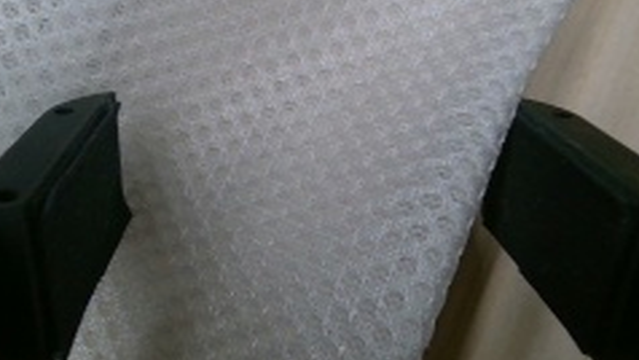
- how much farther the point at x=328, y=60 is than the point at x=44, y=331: 1.2 inches
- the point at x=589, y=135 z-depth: 3.5 inches
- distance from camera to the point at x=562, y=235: 3.3 inches
